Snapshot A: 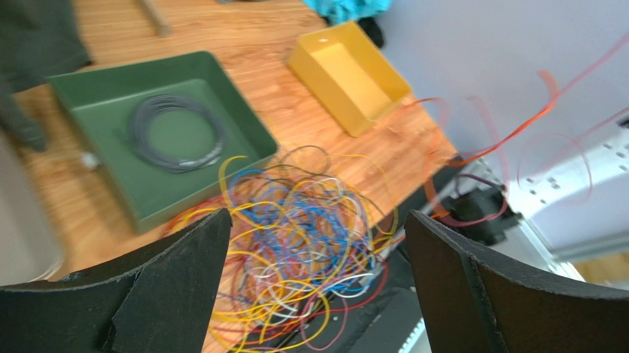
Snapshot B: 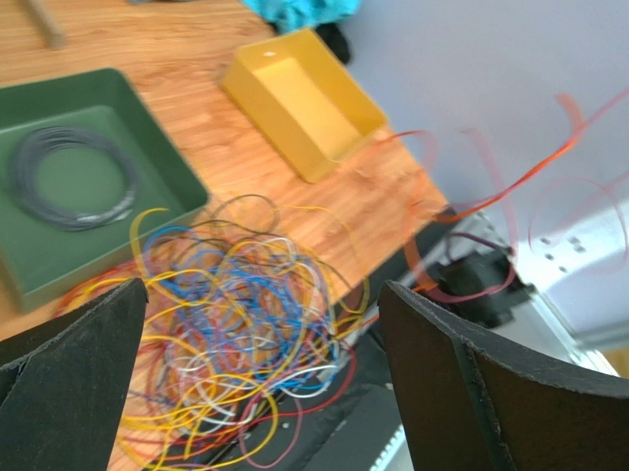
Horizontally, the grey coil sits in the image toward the left.
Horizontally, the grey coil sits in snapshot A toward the left.
